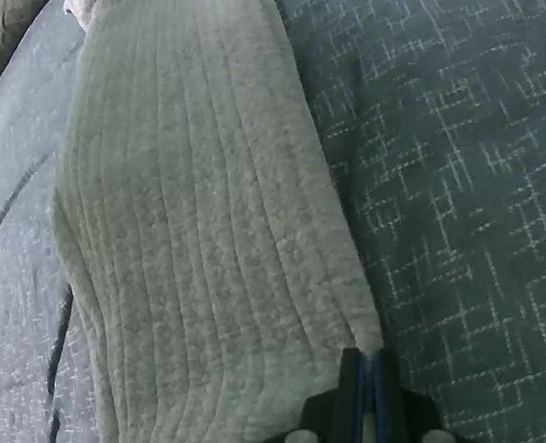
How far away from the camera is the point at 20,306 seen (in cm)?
33.1

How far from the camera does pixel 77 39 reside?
487 mm

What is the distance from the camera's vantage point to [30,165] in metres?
0.417

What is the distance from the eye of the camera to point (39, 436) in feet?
0.859

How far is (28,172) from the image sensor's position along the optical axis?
0.413 metres

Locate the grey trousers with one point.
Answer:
[197,200]

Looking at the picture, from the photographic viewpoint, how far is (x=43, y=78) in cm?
52.8
